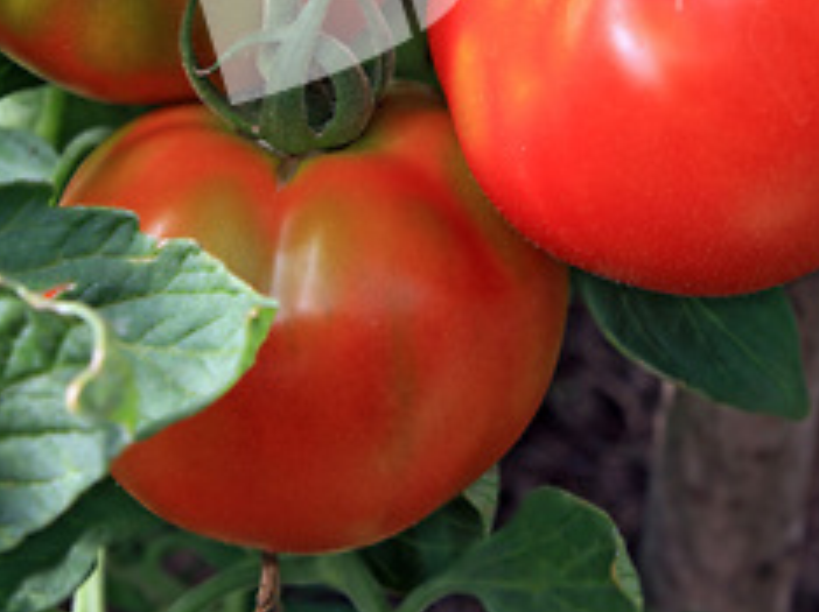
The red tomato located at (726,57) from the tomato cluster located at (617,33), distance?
About 1.7 centimetres.

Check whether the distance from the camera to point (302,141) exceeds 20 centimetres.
yes

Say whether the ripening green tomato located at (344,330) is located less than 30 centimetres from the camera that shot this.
no

